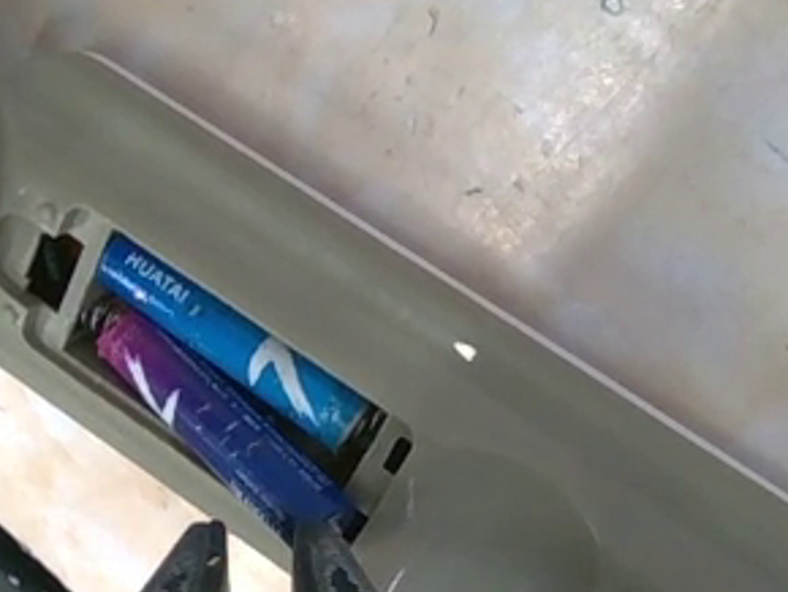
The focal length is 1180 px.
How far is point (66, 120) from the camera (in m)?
0.156
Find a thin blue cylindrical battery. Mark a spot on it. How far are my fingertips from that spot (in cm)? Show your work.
Where the fingertips would meet: at (262, 542), depth ≈ 14.9 cm
Thin blue cylindrical battery: at (289, 384), depth ≈ 15.3 cm
Ahead = object depth - fingertip depth = 15.3 - 14.9 = 0.4 cm
Right of the fingertips ≈ 0.3 cm
Down from the fingertips ≈ -2.0 cm
Straight-line distance = √(ahead² + right² + down²) = √(0.4² + 0.3² + (-2.0)²) = 2.1 cm
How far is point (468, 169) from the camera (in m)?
0.156
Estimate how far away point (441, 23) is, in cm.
15.2
